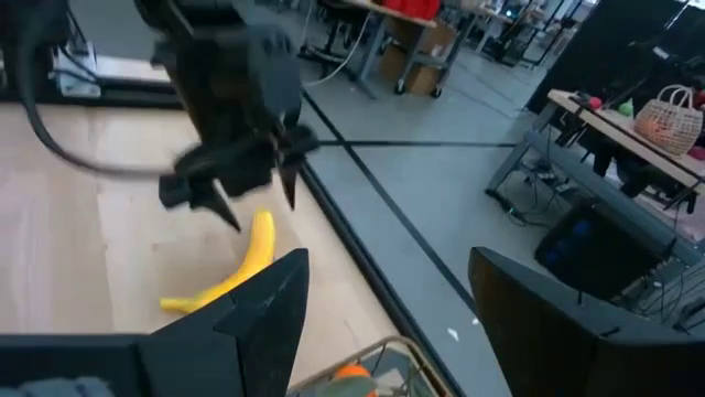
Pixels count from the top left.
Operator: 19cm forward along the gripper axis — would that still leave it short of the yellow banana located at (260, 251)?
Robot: Yep
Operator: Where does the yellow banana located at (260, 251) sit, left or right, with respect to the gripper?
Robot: Confirmed: left.
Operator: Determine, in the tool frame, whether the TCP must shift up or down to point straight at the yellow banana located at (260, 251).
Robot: It's down in the gripper's frame.
